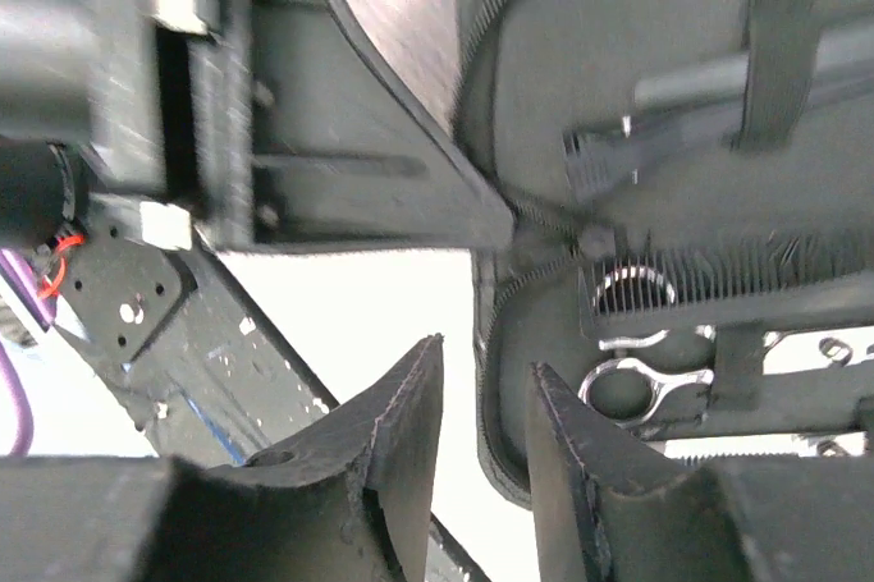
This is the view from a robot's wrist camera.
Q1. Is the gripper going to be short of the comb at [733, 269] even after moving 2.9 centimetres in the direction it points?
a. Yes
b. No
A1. a

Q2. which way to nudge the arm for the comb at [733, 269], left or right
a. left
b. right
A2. b

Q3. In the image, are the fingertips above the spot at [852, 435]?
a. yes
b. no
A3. a

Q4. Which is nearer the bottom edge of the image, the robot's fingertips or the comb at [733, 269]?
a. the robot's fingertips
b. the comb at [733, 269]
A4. a

